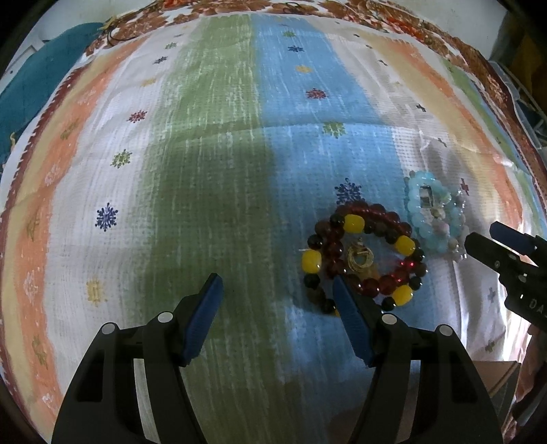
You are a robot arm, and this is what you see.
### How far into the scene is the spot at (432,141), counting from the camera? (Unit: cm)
About 16.8 centimetres.

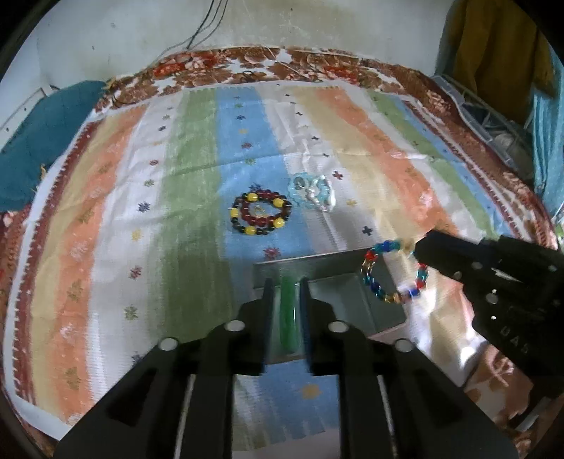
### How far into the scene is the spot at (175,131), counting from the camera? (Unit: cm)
About 40.0 centimetres.

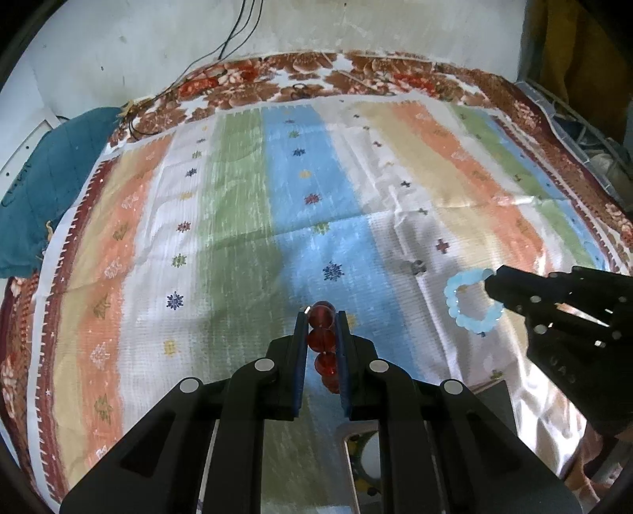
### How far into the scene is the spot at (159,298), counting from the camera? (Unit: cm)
About 24.3 centimetres.

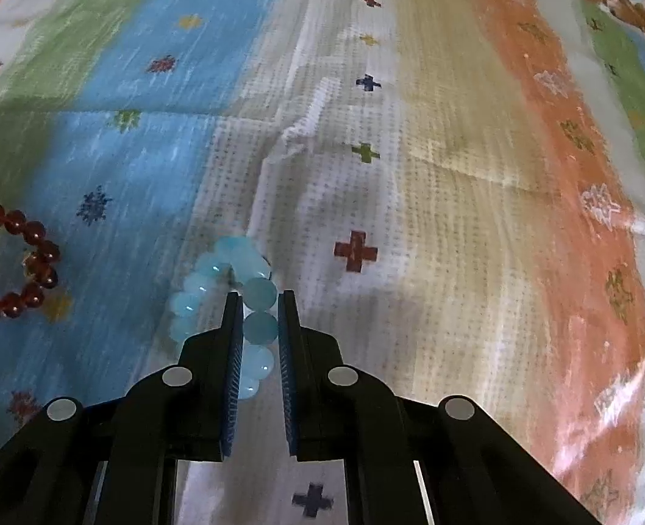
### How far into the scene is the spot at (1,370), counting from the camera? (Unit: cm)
About 13.4 centimetres.

